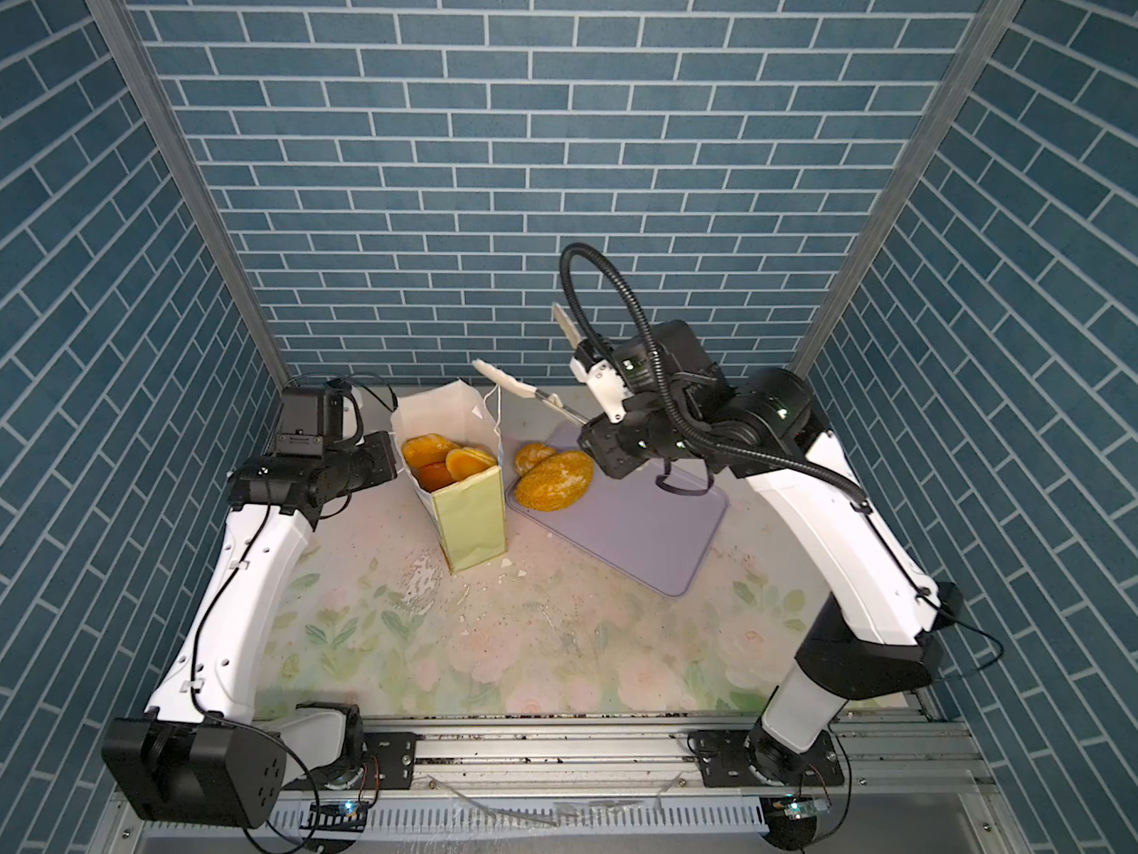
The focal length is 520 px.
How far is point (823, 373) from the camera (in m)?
1.16
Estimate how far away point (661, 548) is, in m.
0.97
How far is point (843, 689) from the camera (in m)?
0.48
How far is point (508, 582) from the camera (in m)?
0.94
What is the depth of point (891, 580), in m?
0.42
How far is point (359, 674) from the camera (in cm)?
83.7
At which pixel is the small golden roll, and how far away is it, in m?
(527, 457), 1.044 m
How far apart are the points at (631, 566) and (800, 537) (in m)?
0.52
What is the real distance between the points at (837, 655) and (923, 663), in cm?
6.6
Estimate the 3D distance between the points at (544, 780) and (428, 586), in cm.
35.1
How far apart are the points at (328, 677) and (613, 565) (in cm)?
51.0
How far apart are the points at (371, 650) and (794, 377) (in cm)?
75.1
